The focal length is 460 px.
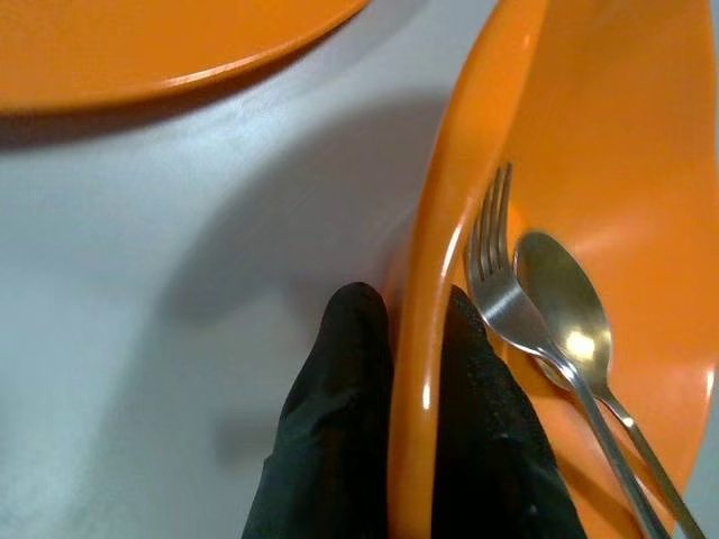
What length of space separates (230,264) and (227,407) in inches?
1.23

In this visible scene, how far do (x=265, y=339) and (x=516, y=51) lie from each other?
0.075 metres

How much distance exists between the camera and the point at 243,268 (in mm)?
103

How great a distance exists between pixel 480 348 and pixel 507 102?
0.035 meters

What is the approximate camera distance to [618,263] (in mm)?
152

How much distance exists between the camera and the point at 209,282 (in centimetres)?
10.3

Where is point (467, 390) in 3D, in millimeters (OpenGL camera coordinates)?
(15, -17, -64)

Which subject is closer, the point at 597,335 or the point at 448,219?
the point at 448,219

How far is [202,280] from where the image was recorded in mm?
100

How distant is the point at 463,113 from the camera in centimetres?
5.9

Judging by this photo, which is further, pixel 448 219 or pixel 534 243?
pixel 534 243

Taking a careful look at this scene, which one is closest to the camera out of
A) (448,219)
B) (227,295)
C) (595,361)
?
(448,219)

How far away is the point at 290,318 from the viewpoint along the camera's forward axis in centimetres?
10.6

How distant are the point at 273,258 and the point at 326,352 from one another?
4.1 cm

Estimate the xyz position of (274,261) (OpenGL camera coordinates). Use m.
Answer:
(-0.019, 0.002, -0.106)

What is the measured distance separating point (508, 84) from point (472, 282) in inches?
2.83

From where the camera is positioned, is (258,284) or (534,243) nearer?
(258,284)

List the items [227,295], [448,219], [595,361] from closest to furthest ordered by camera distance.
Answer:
[448,219] < [227,295] < [595,361]

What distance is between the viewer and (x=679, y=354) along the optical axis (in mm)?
150

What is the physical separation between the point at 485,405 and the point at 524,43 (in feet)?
0.161

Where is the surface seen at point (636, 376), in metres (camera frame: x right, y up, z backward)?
(0.090, -0.035, -0.149)

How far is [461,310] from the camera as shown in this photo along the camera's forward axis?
7.6 cm

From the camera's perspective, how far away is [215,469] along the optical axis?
0.329 feet
